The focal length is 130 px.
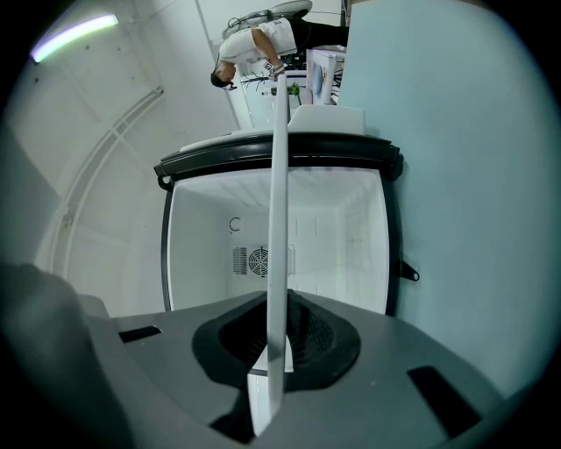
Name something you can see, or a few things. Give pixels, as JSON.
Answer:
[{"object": "shelf", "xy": [277, 202]}]

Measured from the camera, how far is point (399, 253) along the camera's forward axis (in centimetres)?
18.5

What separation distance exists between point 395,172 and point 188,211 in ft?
1.42

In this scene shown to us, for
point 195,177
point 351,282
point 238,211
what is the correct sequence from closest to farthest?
point 195,177, point 351,282, point 238,211

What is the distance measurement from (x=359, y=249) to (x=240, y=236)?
0.34 metres

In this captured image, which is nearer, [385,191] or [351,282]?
[385,191]

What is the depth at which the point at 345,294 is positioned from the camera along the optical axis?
12.79 inches

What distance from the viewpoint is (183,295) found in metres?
0.23

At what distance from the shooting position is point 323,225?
395 mm

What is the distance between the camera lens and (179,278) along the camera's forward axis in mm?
231

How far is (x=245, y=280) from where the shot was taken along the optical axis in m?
0.40

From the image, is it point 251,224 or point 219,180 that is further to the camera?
point 251,224

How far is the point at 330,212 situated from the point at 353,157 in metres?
0.22

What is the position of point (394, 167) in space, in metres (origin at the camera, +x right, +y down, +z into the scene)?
(0.199, -0.101, 0.180)

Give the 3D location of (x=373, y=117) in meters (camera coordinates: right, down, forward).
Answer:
(0.221, -0.256, 0.227)

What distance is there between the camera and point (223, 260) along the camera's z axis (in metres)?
0.40

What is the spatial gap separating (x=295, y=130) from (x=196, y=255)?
34.3cm

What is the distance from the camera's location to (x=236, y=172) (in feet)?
0.73
